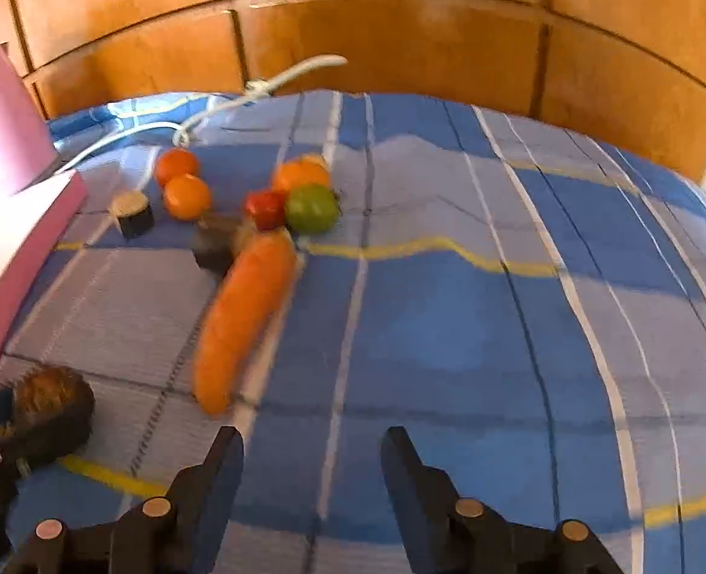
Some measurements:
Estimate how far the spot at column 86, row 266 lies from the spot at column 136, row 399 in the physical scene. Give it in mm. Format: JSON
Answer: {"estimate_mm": 137}
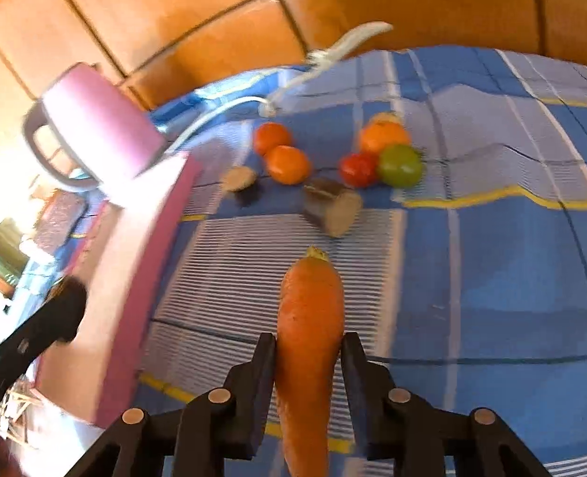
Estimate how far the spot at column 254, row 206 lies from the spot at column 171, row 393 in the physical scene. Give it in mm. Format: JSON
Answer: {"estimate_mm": 167}
